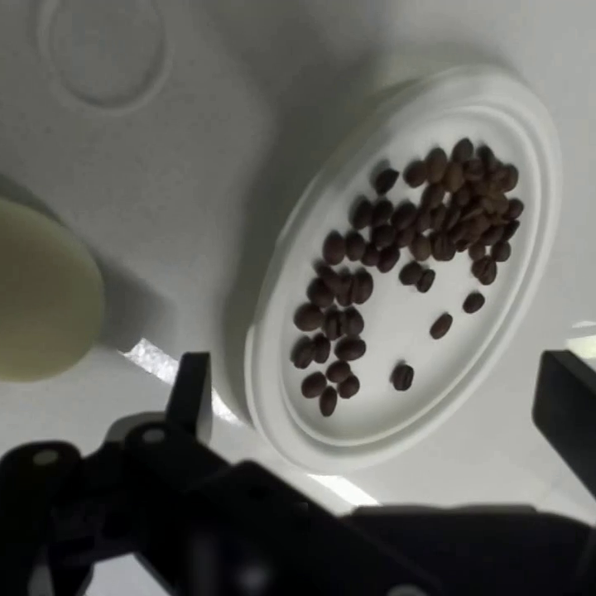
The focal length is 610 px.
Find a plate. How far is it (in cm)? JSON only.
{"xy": [473, 102], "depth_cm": 18.5}
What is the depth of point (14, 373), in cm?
13.9
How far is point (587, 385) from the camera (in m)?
0.137
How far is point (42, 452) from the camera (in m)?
0.107
